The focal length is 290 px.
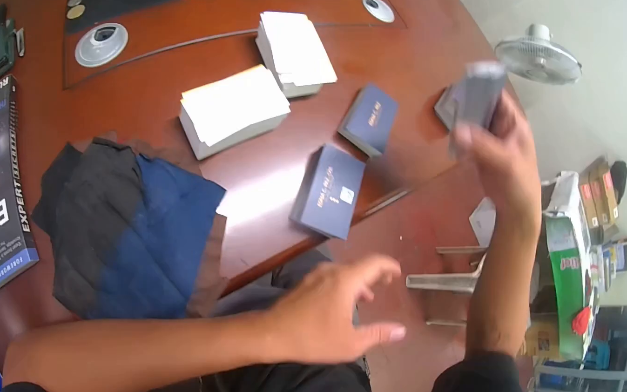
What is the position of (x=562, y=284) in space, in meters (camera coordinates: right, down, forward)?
(1.225, 0.411, 0.949)

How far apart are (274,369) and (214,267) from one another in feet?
0.585

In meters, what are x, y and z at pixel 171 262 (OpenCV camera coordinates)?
(-0.122, 0.055, 0.218)

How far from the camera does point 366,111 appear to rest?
33.1 centimetres

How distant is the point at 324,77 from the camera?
0.290 meters

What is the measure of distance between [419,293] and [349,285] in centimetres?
122.3

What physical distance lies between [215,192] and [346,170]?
0.134m

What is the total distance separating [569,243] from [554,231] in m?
0.098

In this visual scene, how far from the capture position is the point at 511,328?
0.866ft

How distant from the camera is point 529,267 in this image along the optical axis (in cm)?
25.0

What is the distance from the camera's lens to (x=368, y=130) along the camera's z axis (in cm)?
32.2

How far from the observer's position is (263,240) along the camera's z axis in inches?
14.78

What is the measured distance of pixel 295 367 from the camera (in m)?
0.329

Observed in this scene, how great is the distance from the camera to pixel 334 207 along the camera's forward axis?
0.284 m

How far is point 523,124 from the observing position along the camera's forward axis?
0.719ft

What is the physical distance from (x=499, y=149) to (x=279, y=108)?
203 mm

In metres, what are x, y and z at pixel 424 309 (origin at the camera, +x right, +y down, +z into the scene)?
(0.554, 0.565, 1.272)

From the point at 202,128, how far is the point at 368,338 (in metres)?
0.228
